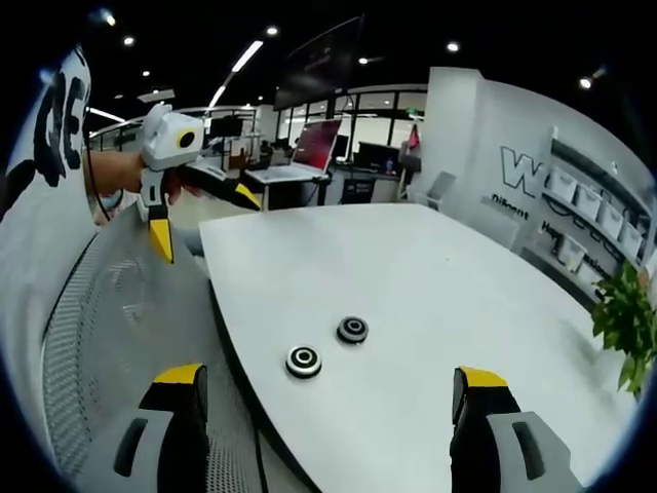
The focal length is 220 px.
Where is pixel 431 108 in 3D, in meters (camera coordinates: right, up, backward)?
(1.173, 1.773, -1.843)

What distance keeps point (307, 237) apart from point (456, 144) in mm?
2162

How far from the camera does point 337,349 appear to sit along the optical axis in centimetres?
27.2

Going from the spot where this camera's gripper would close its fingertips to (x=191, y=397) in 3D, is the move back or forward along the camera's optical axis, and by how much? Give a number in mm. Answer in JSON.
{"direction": "back", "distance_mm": 61}

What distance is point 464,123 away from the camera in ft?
5.186

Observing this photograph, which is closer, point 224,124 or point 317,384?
point 317,384

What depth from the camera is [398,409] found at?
8.02 inches

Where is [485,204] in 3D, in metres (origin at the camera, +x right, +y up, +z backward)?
(1.488, 0.545, -1.648)

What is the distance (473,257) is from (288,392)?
0.697m

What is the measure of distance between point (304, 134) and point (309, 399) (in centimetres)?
100.9

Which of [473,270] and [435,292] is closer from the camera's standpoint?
[435,292]

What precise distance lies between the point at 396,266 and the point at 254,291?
0.316 metres

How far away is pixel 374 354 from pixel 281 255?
0.915ft

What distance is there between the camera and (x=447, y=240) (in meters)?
0.706

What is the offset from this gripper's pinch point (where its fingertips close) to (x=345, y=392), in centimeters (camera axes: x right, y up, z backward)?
(1.4, -9.1, -9.4)

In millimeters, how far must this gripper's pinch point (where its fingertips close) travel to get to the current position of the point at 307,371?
118

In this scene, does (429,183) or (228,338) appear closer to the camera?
(228,338)

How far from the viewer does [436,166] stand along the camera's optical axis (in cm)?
200.3

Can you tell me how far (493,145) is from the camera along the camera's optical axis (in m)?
1.420

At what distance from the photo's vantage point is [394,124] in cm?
302.3

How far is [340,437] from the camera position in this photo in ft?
0.562

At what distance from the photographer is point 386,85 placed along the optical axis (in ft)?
8.901

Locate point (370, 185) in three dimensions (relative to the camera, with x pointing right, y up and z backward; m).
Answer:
(0.438, 0.836, -2.254)

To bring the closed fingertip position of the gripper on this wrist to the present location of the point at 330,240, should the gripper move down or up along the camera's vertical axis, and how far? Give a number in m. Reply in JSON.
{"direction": "up", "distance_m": 0.114}

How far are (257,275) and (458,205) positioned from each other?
2.156 m

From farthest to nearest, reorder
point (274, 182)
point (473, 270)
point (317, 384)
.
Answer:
point (274, 182)
point (473, 270)
point (317, 384)

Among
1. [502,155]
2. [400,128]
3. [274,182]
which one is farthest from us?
[400,128]
